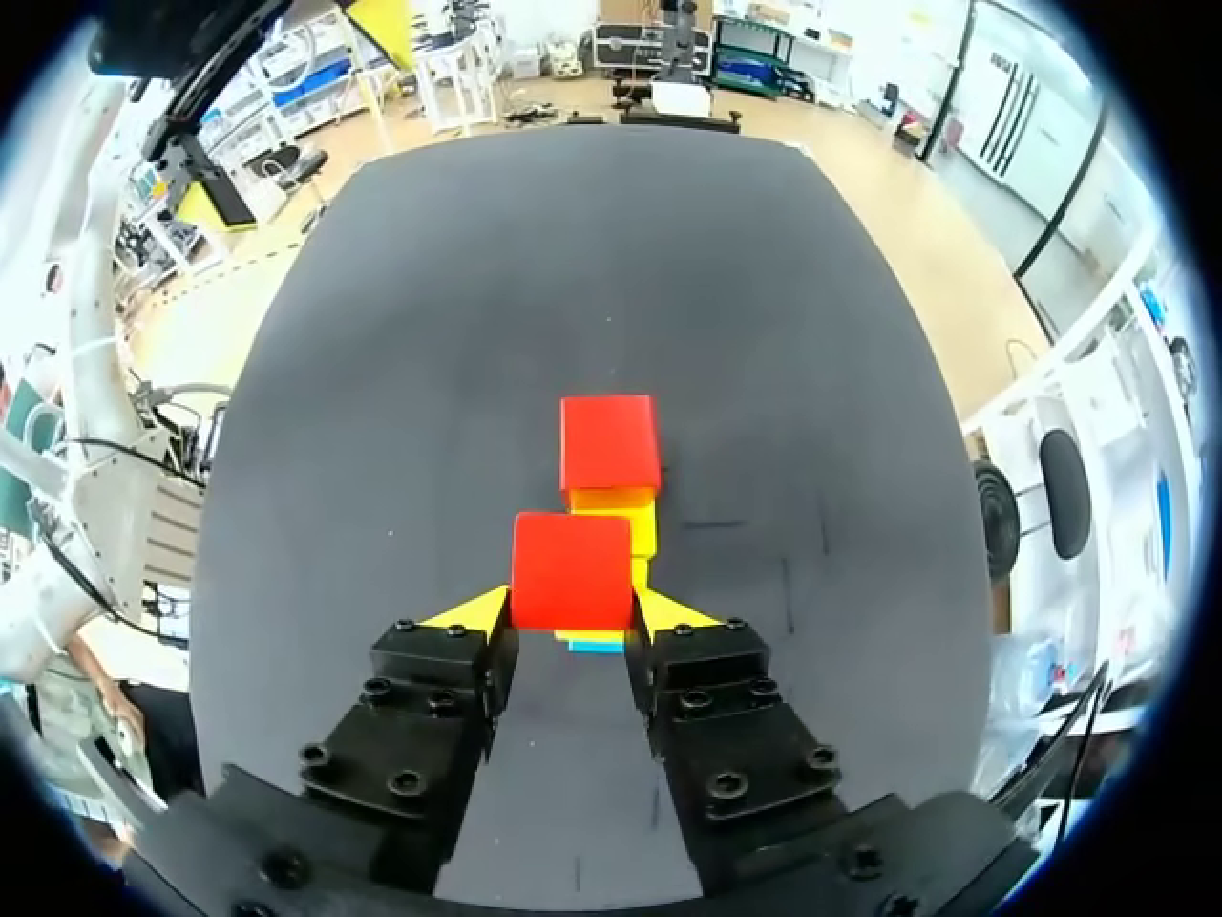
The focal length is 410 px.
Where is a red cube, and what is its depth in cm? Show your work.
Location: (571, 570)
Edge pixels: (513, 573), (631, 580)
Size in pixels = sqrt((631 - 513)^2 + (580 - 573)^2) = 118 px
Actual size: about 2.9 cm
Depth = focal length * actual size / size in pixels = 410 * 2.9 / 118 = 10.1 cm
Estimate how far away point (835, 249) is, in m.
0.317
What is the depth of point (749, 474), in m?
0.236
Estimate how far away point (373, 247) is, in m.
0.341
